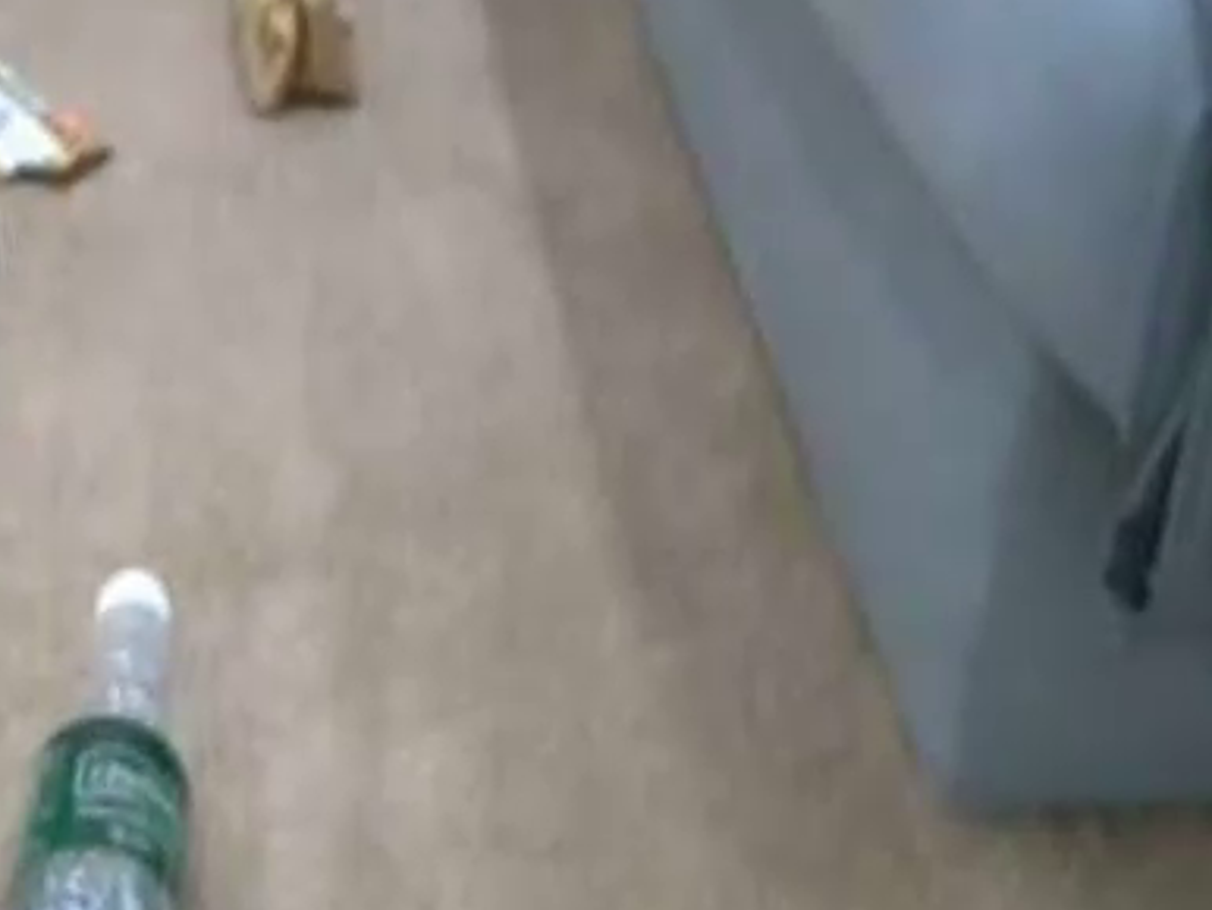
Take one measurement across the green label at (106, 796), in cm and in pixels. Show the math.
True span: about 5.5 cm
Edges: (34, 782), (185, 812)
Apparent span = sqrt((185 - 34)^2 + (812 - 782)^2) = 154 px
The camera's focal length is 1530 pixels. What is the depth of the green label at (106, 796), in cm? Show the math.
Distance from the camera = focal length * true span / apparent span = 1530 * 5.5 / 154 = 54.6 cm
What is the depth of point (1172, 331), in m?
0.49
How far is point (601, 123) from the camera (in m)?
1.07
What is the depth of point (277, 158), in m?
1.01
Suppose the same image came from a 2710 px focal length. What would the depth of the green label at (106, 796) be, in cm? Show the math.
Distance from the camera = focal length * true span / apparent span = 2710 * 5.5 / 154 = 96.8 cm
